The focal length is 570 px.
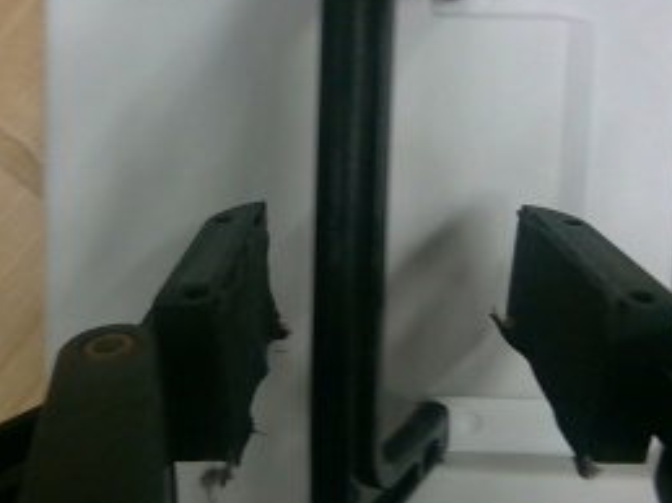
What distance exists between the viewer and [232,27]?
12.4cm

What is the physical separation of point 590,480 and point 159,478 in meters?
0.108

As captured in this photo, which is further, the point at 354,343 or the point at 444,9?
the point at 444,9

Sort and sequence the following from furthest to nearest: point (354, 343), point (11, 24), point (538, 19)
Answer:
point (11, 24) → point (538, 19) → point (354, 343)

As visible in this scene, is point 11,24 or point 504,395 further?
point 11,24

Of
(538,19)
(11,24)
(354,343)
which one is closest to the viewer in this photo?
(354,343)

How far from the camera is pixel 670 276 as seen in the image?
124 millimetres

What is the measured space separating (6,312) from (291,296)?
87 mm

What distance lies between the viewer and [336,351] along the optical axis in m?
0.081

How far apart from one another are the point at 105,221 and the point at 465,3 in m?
0.095

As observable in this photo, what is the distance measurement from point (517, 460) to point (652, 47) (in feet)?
0.314

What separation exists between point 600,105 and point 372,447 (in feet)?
0.286

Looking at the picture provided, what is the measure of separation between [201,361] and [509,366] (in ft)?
0.259

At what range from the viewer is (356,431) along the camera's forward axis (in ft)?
0.276

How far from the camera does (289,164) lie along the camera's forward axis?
0.416ft

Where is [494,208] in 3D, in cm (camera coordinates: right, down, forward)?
(3.5, -0.9, 12.3)

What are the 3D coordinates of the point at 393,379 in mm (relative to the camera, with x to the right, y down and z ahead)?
(13, 29, 129)

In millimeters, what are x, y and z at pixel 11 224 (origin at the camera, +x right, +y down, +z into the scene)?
(-90, -8, 155)

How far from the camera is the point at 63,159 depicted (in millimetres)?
130

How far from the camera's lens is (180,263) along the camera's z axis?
82 millimetres

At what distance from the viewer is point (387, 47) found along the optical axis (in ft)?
0.263

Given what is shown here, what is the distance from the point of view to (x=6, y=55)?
151 mm

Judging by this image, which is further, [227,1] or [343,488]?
[227,1]
